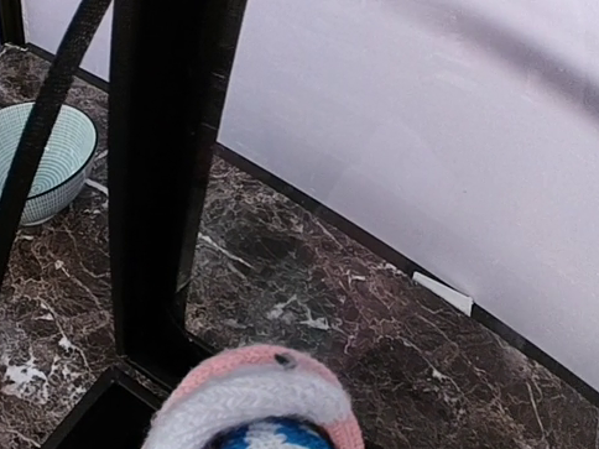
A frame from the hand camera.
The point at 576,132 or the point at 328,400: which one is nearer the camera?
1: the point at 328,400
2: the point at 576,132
1
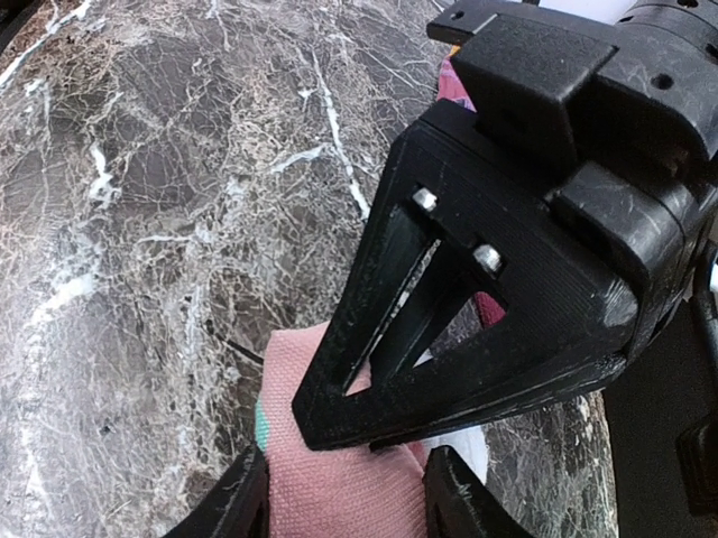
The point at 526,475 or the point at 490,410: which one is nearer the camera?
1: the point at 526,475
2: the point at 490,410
2
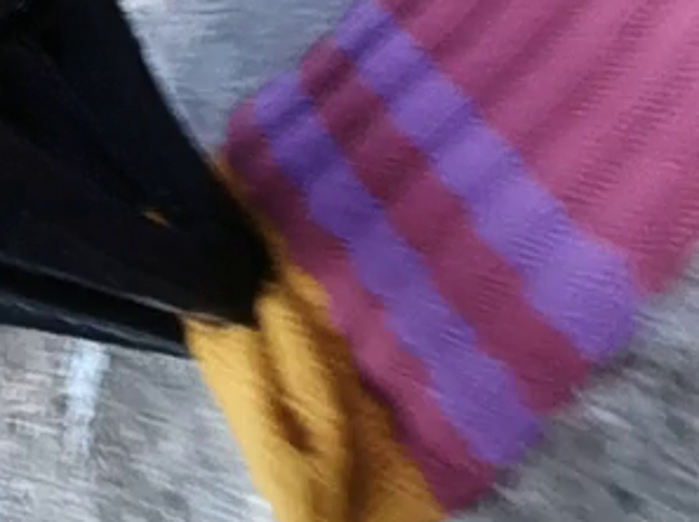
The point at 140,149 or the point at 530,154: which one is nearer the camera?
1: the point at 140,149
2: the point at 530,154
2
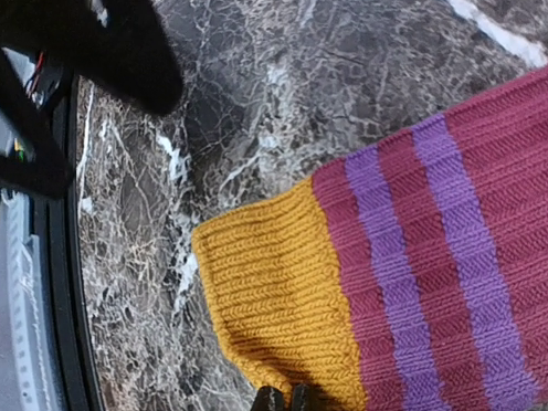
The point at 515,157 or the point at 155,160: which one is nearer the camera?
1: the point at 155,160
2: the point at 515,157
2
